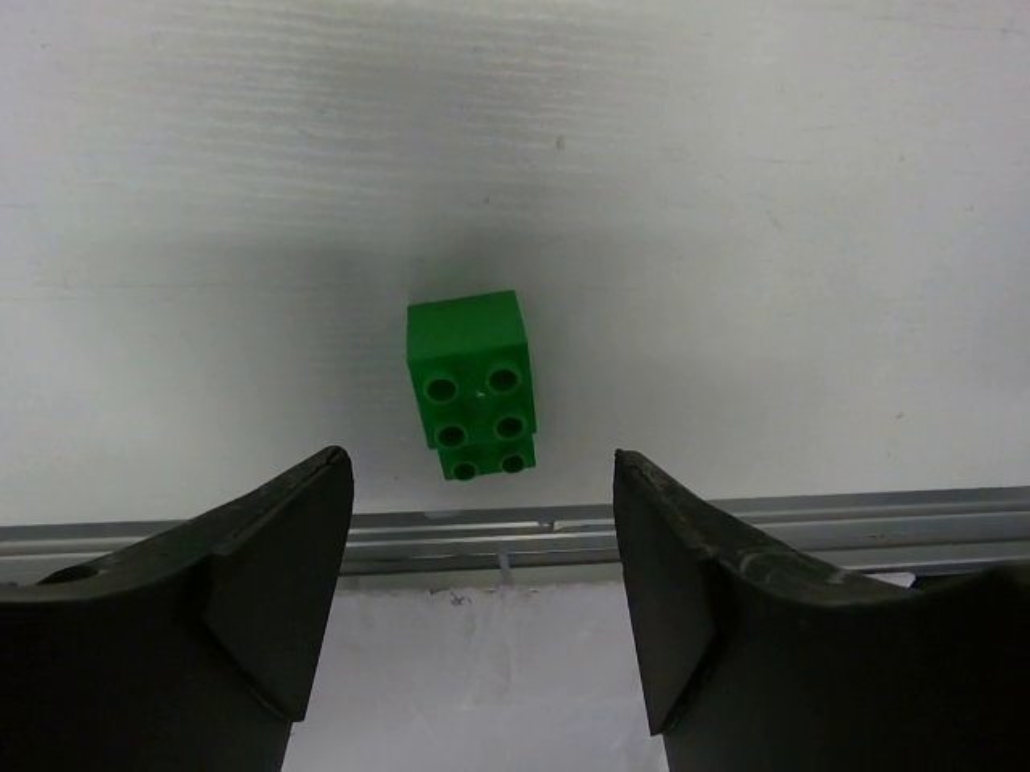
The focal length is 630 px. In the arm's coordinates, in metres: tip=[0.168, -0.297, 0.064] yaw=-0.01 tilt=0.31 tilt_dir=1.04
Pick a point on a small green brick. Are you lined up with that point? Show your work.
Small green brick: pixel (467, 341)
Going straight down, the gripper lands at: (468, 399)
Offset right in the image ≈ 0.001 m
Offset up in the image ≈ 0.015 m
Image right, in the arm's axes = (cos(yaw), sin(yaw)) = (cos(-0.01), sin(-0.01)) = (1.000, -0.010)
Image up, in the arm's axes = (-sin(yaw), cos(yaw)) = (0.010, 1.000)
Move = offset right * image right + offset up * image up = 0.001 * (1.000, -0.010) + 0.015 * (0.010, 1.000) = (0.001, 0.015) m
Target = tip + move = (0.168, -0.297) + (0.001, 0.015) = (0.169, -0.282) m
Length of the move = sqrt(0.001^2 + 0.015^2) = 0.015 m
Lined up (within 0.02 m)? 0.015 < 0.02, so yes
